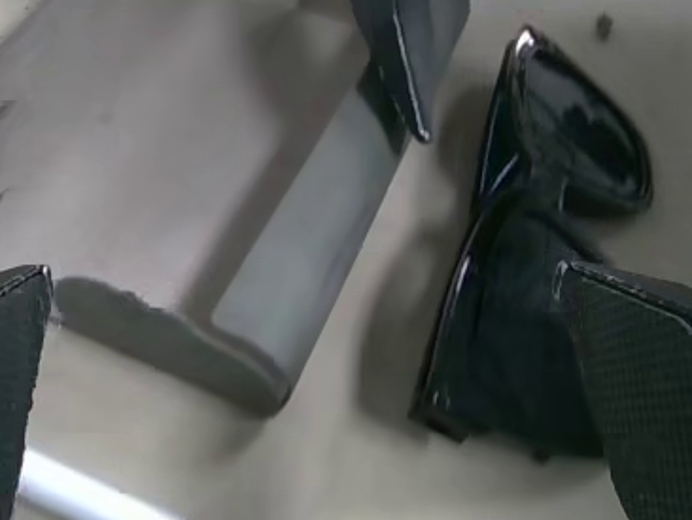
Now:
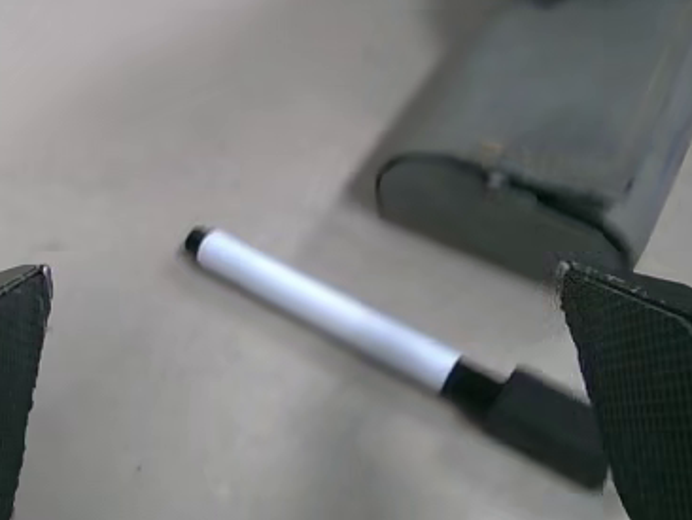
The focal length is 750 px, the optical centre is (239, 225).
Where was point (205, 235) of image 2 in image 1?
out of view
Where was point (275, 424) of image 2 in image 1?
out of view
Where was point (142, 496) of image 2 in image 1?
out of view
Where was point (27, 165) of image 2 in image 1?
out of view
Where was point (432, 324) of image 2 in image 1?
[157, 474]
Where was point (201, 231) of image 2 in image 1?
out of view
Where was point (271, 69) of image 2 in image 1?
out of view
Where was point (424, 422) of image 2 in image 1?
out of view
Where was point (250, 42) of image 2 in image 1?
out of view
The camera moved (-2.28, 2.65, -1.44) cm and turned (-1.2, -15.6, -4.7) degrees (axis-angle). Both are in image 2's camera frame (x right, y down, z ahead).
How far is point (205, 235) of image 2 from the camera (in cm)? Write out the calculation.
In image 1: out of view, so can't triangulate
Depth by eye ≈ 18.7 cm
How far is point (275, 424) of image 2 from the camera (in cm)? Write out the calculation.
In image 1: out of view, so can't triangulate
Depth by eye ≈ 16.1 cm
